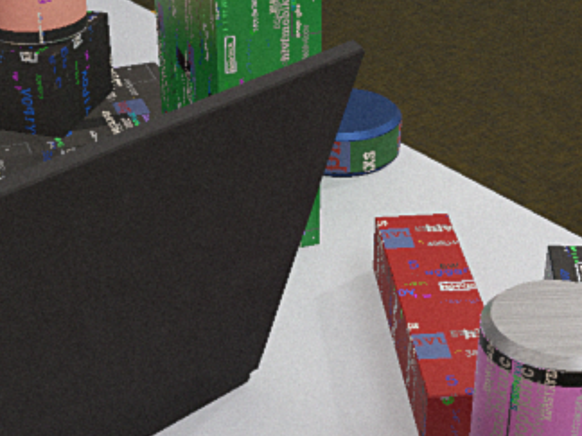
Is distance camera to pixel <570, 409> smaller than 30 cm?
No
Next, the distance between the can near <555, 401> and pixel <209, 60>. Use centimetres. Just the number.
33.8
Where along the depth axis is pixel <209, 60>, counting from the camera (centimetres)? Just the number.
77.4
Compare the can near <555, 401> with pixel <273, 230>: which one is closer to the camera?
can near <555, 401>
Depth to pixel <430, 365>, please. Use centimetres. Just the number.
65.8
